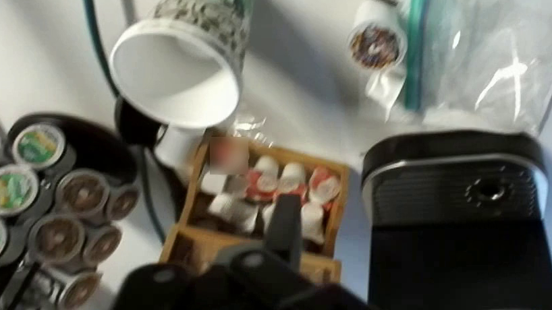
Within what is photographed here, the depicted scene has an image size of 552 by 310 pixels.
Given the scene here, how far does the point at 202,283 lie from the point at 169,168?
1.693 ft

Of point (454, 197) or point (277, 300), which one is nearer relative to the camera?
point (277, 300)

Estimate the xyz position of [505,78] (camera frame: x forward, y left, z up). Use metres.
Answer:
(0.423, -0.205, 0.069)

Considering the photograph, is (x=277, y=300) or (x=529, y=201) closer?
(x=277, y=300)

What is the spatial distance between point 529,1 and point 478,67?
7.1 cm

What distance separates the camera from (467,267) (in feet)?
1.657

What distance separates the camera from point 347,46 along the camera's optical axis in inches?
16.40

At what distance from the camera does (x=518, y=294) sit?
0.473m

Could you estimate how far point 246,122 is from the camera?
0.553 meters

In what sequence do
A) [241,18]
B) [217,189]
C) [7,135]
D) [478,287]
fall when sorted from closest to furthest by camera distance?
[241,18], [478,287], [217,189], [7,135]

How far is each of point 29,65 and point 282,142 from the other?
0.275 m

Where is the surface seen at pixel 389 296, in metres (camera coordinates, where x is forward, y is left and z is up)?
(0.525, -0.123, -0.154)

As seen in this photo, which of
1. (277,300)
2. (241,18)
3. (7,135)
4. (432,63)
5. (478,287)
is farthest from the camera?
(7,135)

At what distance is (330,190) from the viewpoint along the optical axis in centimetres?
55.8

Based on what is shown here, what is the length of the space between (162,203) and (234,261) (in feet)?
1.937

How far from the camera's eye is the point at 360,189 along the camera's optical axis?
0.550 m

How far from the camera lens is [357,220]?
60.7 centimetres

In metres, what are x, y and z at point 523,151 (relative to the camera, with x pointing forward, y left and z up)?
(0.462, -0.244, 0.003)

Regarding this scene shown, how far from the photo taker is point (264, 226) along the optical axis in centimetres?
60.2

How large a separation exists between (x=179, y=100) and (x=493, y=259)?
358 millimetres

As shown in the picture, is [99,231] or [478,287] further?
[99,231]

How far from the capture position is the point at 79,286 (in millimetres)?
534

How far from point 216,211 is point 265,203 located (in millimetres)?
62
